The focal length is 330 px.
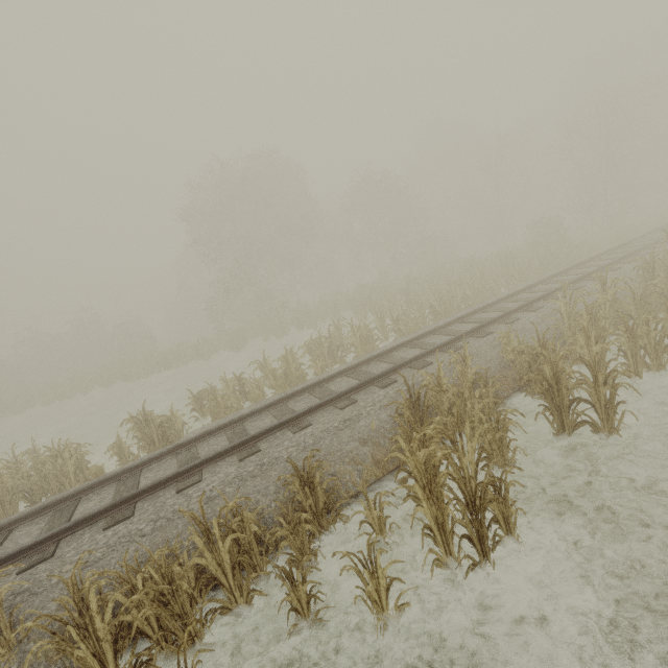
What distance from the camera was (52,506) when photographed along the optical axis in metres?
7.09

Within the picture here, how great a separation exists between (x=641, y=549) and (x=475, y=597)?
2.06 metres

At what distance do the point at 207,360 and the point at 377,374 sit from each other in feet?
63.3

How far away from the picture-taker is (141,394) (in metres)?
22.3

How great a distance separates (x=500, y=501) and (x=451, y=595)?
4.28 ft

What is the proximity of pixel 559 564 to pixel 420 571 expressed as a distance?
172 centimetres

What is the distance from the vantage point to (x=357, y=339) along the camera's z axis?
12.5 metres

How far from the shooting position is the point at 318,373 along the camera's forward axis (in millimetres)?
12523

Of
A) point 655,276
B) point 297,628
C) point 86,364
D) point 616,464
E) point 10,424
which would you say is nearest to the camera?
point 297,628

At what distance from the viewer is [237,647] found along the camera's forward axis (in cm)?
434

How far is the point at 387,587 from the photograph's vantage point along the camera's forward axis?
3.75 m

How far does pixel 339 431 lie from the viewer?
7.13 metres

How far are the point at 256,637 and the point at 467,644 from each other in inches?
105

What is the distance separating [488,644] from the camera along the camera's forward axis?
3.56m

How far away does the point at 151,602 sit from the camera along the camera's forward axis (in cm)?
384

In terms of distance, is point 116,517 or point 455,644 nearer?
point 455,644

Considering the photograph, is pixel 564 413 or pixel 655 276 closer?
pixel 564 413

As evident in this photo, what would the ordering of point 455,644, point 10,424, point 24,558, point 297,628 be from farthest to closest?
point 10,424, point 24,558, point 297,628, point 455,644

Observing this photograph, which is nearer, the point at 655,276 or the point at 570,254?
the point at 655,276

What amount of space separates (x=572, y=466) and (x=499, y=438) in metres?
1.32

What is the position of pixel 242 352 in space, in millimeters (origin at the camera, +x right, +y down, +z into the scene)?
(-6879, 1376, 25156)

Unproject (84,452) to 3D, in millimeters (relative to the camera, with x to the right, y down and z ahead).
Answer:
(-7005, 3320, 9359)
